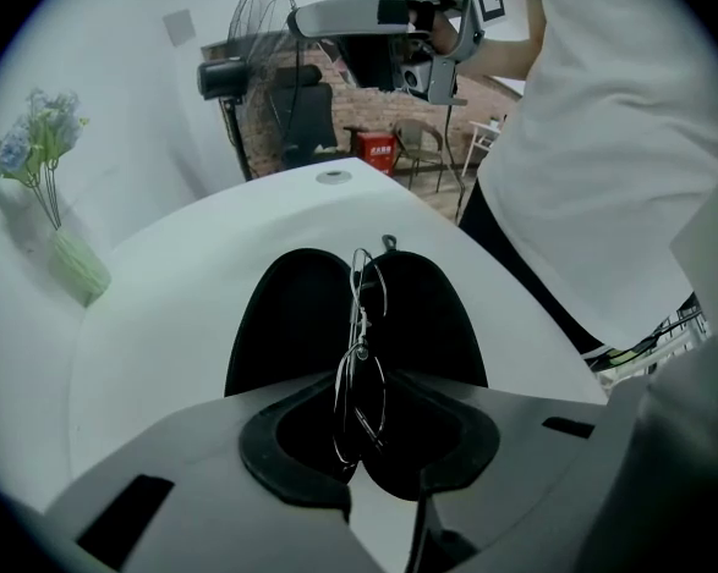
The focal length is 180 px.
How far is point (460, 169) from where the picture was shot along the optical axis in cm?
205.3

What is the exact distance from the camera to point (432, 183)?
1821 millimetres

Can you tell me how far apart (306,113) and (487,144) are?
6.733 ft

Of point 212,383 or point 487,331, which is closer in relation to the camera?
point 212,383

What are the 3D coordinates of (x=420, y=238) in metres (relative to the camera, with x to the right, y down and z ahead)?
(0.072, -0.056, 0.208)

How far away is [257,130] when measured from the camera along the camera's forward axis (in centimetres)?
106.9

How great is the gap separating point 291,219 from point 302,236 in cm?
4.3

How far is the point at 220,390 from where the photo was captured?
0.367 ft

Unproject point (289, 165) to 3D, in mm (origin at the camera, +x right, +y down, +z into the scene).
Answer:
(-444, -767, 1002)

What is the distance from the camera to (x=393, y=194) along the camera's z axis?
268 millimetres

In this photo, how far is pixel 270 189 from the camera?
0.280 meters

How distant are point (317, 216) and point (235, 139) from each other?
80.9cm

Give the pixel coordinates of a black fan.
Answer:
(241,72)

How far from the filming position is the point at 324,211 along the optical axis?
23.8cm

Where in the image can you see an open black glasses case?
[290,323]

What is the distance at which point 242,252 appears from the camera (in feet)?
0.638

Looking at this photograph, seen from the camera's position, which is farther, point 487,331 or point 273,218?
point 273,218

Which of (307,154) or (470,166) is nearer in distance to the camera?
(307,154)

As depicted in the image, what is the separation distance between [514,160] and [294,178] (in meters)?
0.348
